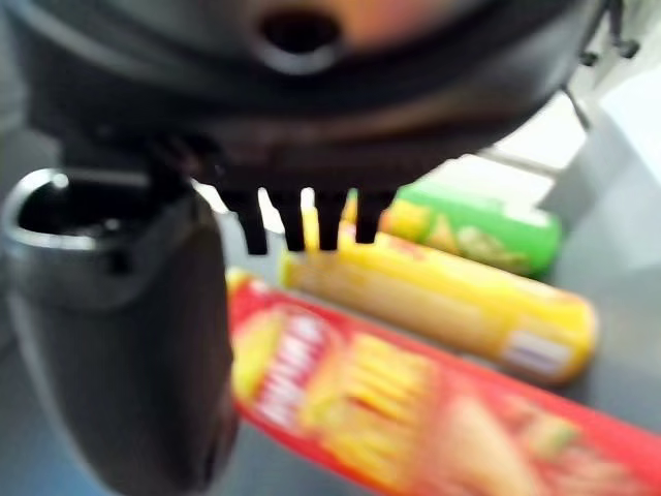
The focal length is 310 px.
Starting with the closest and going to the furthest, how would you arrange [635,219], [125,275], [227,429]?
[125,275]
[227,429]
[635,219]

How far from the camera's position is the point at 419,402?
0.124 meters

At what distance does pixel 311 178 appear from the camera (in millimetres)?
69

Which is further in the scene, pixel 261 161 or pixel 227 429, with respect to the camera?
pixel 227 429

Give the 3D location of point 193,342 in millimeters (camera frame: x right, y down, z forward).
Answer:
(-34, 21, 80)

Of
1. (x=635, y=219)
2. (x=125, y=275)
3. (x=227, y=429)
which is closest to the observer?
(x=125, y=275)

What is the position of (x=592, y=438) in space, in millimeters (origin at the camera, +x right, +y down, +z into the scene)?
(92, 62, 109)

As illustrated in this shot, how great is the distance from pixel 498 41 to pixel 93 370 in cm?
9.3

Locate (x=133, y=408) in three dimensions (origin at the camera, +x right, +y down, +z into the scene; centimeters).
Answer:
(-4.6, 3.5, 7.4)

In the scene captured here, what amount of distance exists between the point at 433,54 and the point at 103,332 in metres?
0.076

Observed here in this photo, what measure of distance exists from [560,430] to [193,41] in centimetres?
15.1

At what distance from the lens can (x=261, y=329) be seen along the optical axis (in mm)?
148

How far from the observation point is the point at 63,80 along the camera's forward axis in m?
0.046

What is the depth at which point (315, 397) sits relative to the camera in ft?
0.437

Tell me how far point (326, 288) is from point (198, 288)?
0.150 m

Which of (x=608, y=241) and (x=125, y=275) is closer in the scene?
(x=125, y=275)

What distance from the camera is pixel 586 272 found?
22.0 cm

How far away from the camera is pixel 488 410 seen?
0.116 m

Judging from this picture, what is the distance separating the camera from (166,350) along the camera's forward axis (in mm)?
73

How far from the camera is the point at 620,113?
0.722 ft

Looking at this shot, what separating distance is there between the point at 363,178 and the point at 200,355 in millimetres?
62

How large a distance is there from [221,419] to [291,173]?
8.4 centimetres

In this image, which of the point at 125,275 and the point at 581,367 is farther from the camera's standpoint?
the point at 581,367
